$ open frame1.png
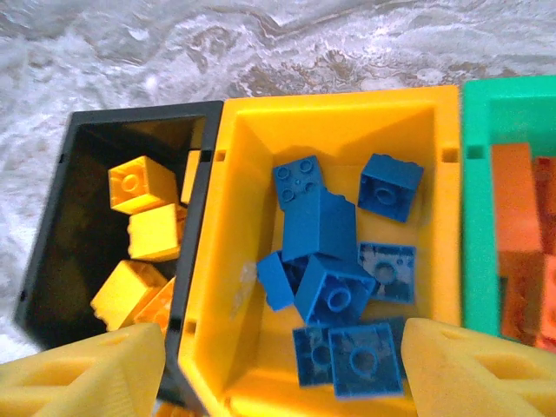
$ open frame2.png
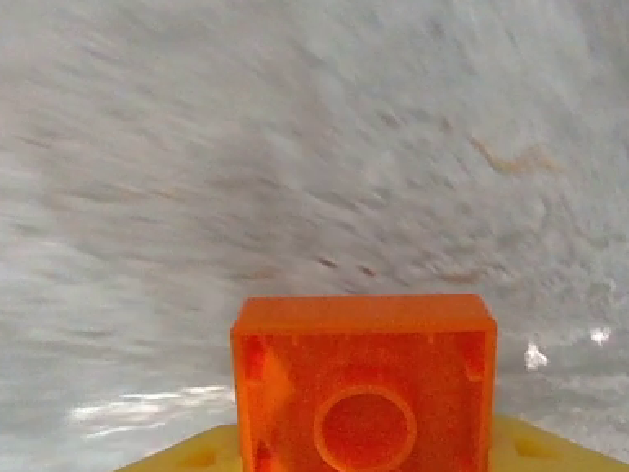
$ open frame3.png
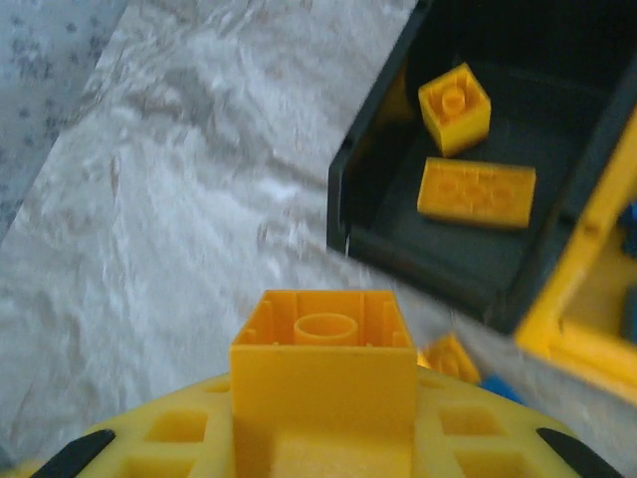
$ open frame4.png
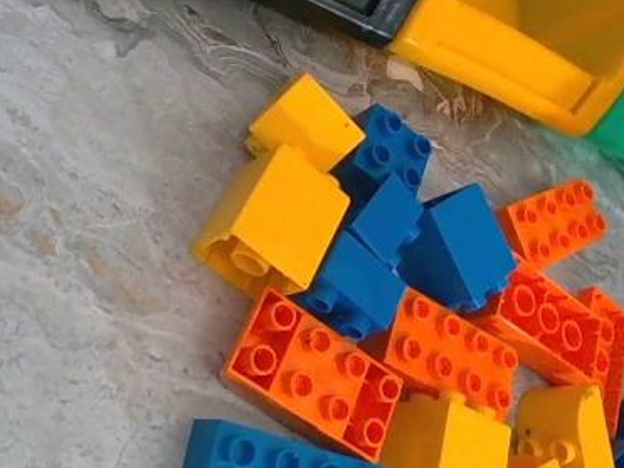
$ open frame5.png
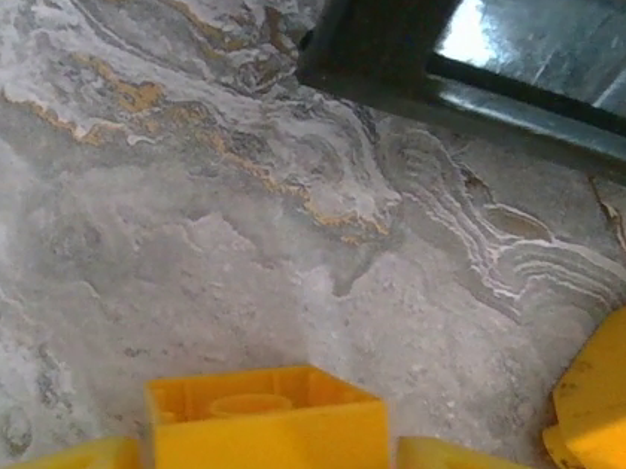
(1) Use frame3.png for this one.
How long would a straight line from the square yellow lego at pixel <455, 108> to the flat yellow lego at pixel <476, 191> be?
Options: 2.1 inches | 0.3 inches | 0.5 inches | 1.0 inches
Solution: 2.1 inches
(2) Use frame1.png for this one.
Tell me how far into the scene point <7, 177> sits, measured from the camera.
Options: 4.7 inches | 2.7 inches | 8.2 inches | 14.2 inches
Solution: 14.2 inches
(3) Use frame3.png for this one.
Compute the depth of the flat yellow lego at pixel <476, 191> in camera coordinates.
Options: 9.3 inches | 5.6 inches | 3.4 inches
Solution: 9.3 inches
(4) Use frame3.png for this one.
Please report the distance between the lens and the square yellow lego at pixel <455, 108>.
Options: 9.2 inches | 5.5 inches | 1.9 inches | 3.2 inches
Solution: 9.2 inches
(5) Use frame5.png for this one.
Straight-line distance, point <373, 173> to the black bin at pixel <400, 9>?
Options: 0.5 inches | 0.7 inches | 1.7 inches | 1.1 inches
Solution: 1.7 inches
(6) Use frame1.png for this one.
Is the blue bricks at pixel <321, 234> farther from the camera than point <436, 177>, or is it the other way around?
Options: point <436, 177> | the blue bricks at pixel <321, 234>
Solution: the blue bricks at pixel <321, 234>
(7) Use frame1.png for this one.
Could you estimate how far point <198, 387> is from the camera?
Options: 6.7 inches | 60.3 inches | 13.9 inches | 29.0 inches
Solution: 6.7 inches
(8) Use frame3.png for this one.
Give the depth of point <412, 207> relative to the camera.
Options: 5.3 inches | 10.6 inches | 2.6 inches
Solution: 10.6 inches
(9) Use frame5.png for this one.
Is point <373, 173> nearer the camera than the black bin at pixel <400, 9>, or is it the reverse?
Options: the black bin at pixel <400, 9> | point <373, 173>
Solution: the black bin at pixel <400, 9>
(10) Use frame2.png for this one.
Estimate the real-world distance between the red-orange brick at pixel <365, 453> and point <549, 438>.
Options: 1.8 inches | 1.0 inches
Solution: 1.0 inches
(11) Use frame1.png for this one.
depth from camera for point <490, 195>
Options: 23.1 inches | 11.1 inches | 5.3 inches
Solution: 5.3 inches
